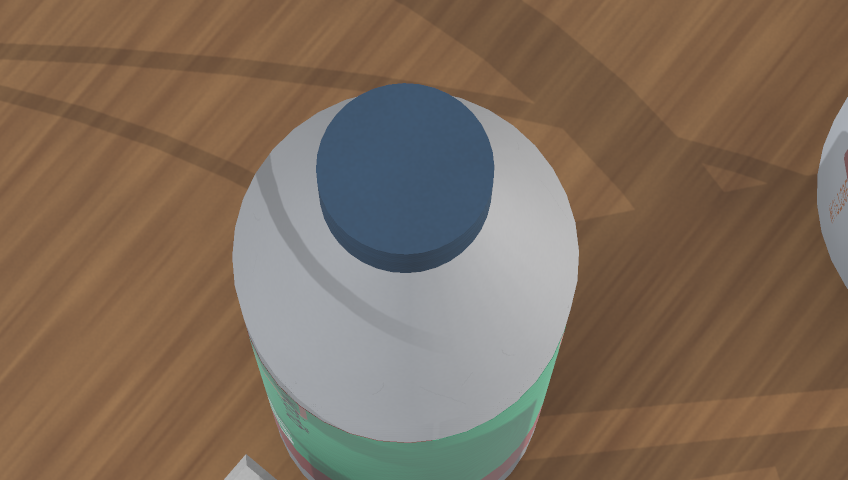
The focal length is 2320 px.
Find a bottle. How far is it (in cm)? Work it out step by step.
Position in the image: (405, 287)
Edge pixels: (234, 281), (576, 281)
Size in pixels = 576 - 234 = 342 px
Physical size ≈ 6.5 cm
Depth = focal length * physical size / size in pixels = 2320 * 6.5 / 342 = 44.1 cm
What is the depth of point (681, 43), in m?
0.599
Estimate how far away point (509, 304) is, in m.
0.425
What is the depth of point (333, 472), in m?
0.518
